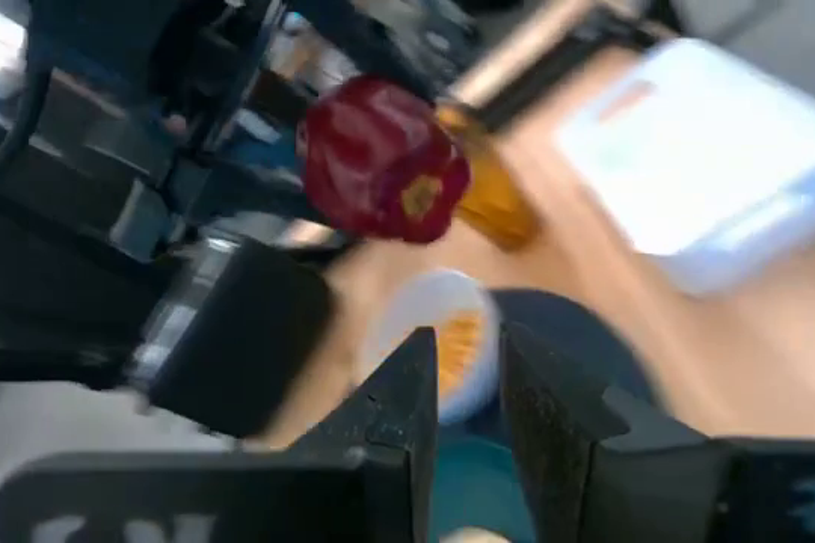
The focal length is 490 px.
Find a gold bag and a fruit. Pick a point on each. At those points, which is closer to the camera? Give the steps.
Gold bag: at (491, 190), depth ≈ 47.0 cm
Fruit: at (381, 160), depth ≈ 18.7 cm
Comparison: 18.7 < 47.0
Closer to the camera: fruit
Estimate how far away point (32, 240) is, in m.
0.67
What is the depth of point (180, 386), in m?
0.58
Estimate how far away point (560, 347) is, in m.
0.44
